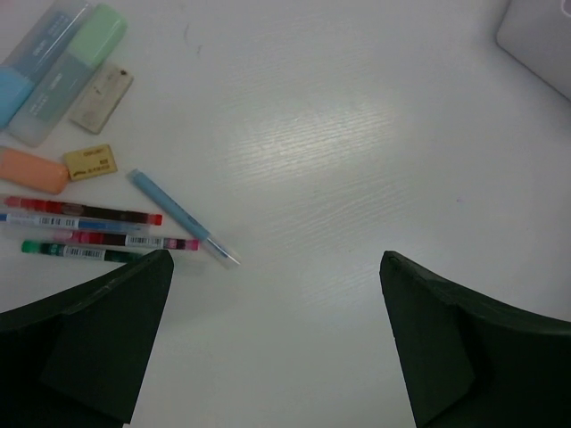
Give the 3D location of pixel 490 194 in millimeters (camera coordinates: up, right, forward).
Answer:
(26, 225, 385)

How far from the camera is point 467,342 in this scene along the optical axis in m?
0.08

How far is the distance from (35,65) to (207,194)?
15.3cm

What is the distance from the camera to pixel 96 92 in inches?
10.29

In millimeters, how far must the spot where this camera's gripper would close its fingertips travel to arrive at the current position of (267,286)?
183

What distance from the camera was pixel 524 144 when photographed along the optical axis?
1.282 ft

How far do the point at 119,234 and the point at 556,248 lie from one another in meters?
0.49

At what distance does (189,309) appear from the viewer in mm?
309

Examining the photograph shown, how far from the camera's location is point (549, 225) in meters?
0.41

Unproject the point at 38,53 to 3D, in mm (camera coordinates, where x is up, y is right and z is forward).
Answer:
(119, -179, 247)

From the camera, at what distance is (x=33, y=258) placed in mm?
271

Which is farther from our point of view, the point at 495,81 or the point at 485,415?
the point at 495,81

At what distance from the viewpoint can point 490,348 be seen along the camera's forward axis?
7.0 cm

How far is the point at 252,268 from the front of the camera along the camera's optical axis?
320 millimetres

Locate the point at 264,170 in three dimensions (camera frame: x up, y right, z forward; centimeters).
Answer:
(4.3, -2.1, 31.3)

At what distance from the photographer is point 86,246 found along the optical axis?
277 mm

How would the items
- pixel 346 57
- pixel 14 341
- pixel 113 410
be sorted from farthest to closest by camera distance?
1. pixel 346 57
2. pixel 113 410
3. pixel 14 341

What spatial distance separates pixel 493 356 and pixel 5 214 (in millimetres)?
316

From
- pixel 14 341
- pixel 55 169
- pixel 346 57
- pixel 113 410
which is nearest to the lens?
pixel 14 341

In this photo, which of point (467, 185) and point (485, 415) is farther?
point (467, 185)

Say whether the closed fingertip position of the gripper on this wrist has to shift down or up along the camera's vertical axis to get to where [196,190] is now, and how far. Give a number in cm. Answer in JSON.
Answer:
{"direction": "up", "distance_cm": 4.1}

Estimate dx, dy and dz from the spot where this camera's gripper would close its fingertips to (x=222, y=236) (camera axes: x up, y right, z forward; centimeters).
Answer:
(0.0, -5.2, 16.0)

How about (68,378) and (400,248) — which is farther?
(400,248)

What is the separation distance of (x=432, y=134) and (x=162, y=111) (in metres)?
0.26

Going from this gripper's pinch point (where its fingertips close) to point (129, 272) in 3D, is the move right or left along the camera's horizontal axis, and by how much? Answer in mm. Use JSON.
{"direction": "left", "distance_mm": 46}

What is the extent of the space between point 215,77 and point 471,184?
0.938 ft

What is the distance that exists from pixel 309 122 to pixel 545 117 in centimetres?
28.7
